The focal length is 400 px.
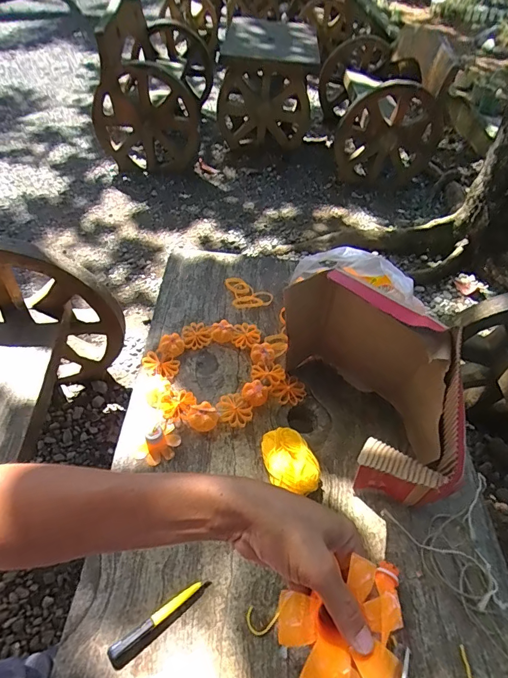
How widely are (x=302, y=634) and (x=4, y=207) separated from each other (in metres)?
2.561

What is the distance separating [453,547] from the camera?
23.59 inches

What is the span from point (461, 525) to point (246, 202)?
7.723 ft

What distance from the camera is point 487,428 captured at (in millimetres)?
1530

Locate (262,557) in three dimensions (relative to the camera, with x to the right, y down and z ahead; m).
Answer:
(0.006, 0.142, 0.258)

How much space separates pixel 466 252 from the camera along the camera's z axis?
84.90 inches

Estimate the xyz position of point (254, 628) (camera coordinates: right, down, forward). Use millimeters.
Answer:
(1, 375, 517)

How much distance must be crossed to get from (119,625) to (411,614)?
15.29 inches

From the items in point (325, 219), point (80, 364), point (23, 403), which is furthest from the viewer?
point (325, 219)

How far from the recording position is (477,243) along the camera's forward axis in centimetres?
211.5

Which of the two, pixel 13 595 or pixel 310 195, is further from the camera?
pixel 310 195

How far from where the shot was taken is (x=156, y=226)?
2456 millimetres

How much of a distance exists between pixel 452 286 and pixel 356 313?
171.7cm

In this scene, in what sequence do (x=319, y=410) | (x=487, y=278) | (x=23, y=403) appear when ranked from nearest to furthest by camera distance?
(x=319, y=410) → (x=23, y=403) → (x=487, y=278)

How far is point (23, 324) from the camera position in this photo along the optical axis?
1.251m

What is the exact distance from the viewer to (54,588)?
3.746ft

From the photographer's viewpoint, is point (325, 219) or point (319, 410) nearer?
point (319, 410)

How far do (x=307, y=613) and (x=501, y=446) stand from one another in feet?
4.926

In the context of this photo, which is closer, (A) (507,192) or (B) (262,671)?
(B) (262,671)

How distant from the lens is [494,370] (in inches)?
53.00

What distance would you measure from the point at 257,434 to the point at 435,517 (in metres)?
0.311

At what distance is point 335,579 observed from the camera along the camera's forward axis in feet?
0.797

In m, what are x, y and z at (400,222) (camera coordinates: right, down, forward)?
(0.943, -0.749, 2.561)
